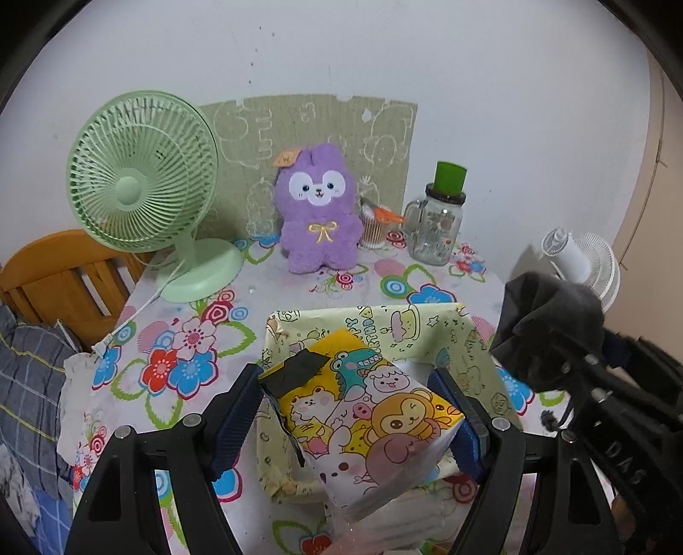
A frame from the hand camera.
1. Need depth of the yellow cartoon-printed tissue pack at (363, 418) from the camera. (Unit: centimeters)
8.1 cm.
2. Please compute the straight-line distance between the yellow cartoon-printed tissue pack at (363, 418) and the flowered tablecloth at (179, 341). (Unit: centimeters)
33.1 cm.
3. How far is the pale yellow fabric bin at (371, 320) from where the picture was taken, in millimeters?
247 mm.
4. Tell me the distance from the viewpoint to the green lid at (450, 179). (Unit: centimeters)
36.9 cm.
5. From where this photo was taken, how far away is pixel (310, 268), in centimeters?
42.3 cm.
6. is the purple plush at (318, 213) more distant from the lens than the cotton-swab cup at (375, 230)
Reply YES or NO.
NO.
